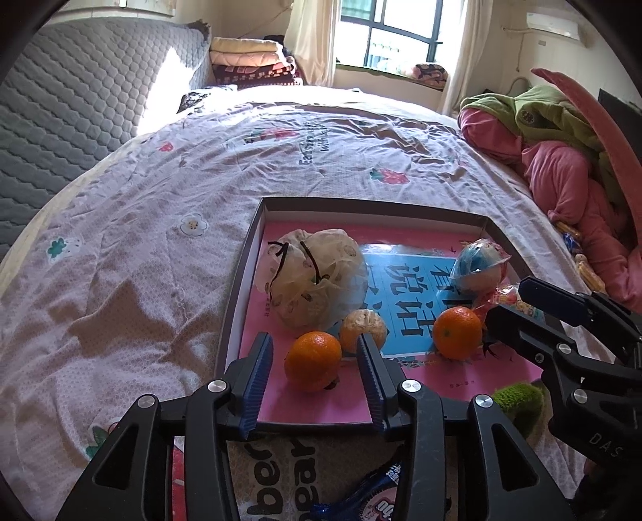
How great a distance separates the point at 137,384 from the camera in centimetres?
13.5

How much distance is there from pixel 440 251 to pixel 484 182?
1.144 feet

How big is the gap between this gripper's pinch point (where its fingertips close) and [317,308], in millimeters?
48

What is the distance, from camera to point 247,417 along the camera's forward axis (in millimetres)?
73

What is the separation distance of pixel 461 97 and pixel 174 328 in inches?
123.02

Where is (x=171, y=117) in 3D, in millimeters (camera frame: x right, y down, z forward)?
(-651, -704, 795)

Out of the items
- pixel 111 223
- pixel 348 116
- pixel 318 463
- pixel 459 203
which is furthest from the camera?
pixel 348 116

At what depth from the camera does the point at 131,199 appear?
0.929 feet

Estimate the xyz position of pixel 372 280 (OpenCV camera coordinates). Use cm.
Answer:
(5.0, 0.5, 22.3)

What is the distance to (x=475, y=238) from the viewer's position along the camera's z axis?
284 mm

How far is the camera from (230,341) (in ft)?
0.507

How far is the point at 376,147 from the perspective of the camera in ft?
1.572

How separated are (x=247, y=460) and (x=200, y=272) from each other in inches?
6.60

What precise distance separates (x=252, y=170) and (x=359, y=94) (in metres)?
1.248

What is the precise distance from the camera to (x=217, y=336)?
17.6cm

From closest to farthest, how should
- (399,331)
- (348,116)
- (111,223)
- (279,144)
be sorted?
(399,331) → (111,223) → (279,144) → (348,116)

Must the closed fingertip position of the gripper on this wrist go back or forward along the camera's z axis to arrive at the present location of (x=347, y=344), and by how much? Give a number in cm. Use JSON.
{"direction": "forward", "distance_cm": 3.0}

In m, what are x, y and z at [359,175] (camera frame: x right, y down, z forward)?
(0.070, -0.164, 0.380)

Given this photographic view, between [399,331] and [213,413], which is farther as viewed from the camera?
[399,331]

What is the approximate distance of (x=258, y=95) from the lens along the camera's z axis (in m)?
0.864

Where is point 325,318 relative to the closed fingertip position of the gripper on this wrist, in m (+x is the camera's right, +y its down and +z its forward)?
(0.006, -0.003, 0.049)

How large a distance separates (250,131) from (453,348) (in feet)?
1.831

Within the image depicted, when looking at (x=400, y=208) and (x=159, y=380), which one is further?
(x=400, y=208)

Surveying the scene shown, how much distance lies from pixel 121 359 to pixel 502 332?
0.872 feet

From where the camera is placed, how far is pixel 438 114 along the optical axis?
110.6cm

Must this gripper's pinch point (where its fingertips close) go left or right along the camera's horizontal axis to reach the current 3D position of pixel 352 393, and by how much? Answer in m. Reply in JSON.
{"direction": "right", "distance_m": 0.024}
